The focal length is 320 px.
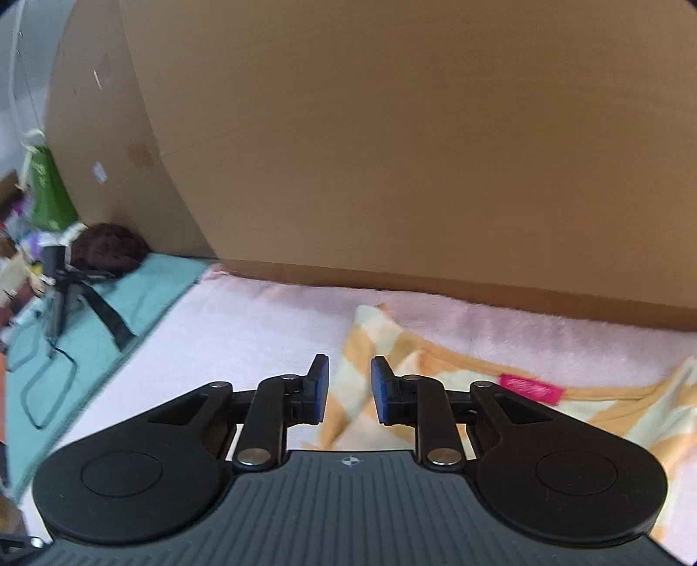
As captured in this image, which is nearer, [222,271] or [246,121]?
[246,121]

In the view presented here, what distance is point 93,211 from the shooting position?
0.699 meters

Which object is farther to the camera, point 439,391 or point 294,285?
point 294,285

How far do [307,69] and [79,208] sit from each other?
1.076 metres

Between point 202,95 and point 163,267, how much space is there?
13.93 inches

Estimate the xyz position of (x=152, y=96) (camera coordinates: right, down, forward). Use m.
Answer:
(-0.202, -0.188, 0.246)

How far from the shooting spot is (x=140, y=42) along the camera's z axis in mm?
205

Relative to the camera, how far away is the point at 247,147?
0.242m

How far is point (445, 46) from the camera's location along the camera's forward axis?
0.132 m

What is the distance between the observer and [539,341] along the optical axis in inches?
7.76

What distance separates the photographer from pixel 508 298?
0.235 meters

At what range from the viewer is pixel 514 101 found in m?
0.136

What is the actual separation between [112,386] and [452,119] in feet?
1.310

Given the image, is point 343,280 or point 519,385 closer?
point 519,385

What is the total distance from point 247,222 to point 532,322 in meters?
0.272

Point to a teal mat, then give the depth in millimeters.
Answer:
(142, 304), 408 millimeters

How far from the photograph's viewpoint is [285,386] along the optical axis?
0.297ft

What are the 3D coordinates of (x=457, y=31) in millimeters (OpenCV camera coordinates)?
(53, -127, 123)

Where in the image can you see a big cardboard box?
[392, 152]

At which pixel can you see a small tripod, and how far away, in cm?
(101, 309), 45.2 cm
